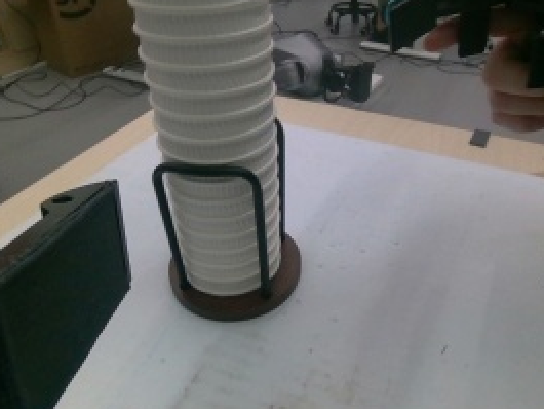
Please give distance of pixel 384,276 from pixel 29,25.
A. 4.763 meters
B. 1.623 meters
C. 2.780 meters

C

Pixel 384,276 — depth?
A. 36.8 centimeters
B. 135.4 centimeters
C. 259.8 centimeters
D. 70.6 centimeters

A

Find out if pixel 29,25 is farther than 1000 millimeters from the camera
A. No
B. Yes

B

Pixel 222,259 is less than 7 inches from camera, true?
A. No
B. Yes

A

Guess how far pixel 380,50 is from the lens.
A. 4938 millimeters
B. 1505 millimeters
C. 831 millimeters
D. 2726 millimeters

D

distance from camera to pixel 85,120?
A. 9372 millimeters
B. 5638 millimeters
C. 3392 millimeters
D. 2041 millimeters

D

